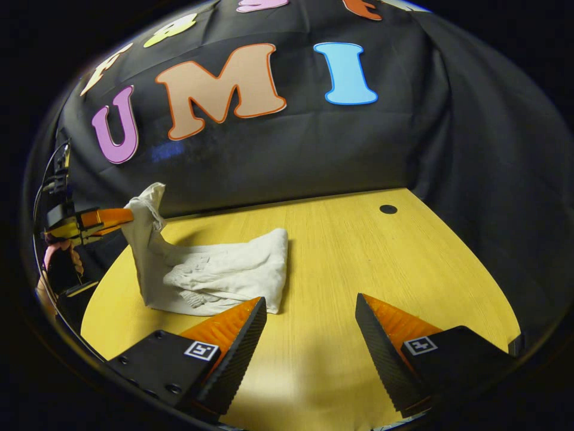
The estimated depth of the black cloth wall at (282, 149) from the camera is 57.1 centimeters.
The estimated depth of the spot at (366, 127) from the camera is 51.8 centimeters.
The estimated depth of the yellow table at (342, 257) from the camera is 40.0 centimeters.
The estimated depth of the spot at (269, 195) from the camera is 67.0 centimeters.
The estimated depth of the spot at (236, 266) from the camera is 36.1 centimeters.
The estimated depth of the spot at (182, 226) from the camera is 71.0 centimeters.
